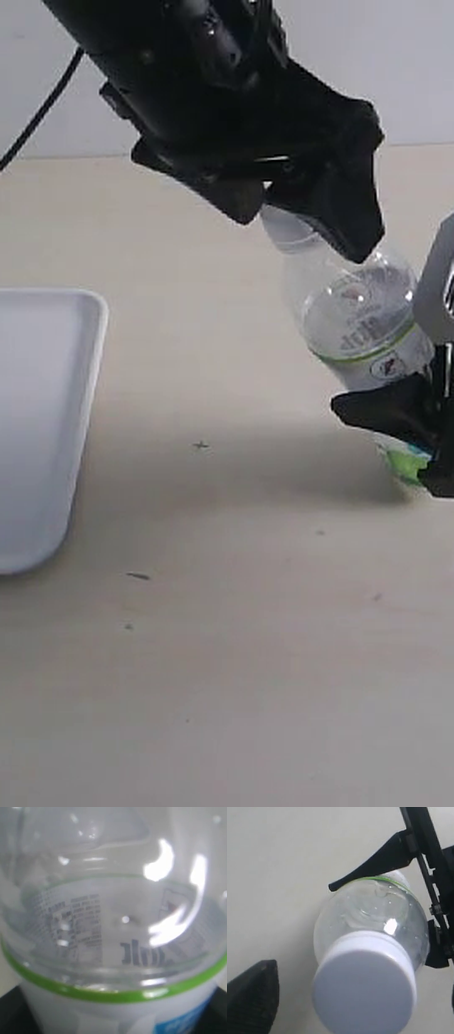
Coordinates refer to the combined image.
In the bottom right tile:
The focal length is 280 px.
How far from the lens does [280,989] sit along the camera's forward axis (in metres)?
0.309

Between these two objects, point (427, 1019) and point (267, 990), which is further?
point (427, 1019)

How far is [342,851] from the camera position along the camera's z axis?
13.08 inches

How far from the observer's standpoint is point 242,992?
0.093 metres

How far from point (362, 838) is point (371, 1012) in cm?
26.5

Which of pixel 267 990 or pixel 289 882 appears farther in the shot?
pixel 289 882

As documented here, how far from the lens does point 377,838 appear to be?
0.341 m

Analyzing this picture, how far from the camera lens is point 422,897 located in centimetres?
34.6

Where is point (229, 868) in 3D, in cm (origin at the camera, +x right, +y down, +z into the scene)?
(-11.6, -5.5, 30.9)

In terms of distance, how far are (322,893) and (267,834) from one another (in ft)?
0.291

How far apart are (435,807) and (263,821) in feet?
0.716

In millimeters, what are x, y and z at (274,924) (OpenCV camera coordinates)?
(-71, 4, 312)

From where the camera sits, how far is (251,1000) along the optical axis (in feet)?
0.322

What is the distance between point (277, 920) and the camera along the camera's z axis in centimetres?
31.3

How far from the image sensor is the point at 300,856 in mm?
323

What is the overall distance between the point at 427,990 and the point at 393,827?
20.7cm

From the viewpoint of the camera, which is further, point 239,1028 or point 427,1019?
point 427,1019
